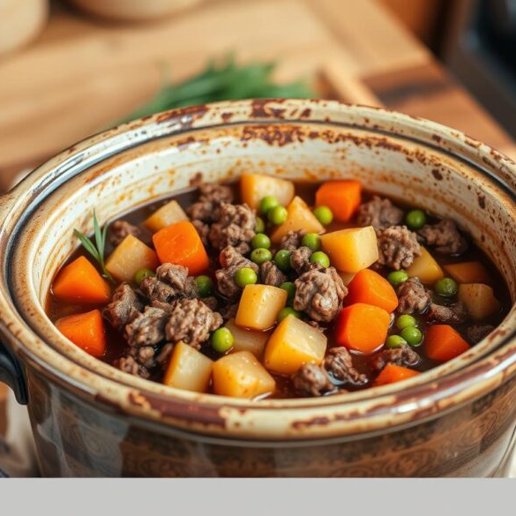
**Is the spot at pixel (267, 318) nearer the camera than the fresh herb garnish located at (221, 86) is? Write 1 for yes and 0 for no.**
1

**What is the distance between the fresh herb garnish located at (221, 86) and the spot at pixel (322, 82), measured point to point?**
8.4 cm

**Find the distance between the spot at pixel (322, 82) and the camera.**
105.0 cm

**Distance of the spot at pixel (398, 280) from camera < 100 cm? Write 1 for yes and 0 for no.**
1

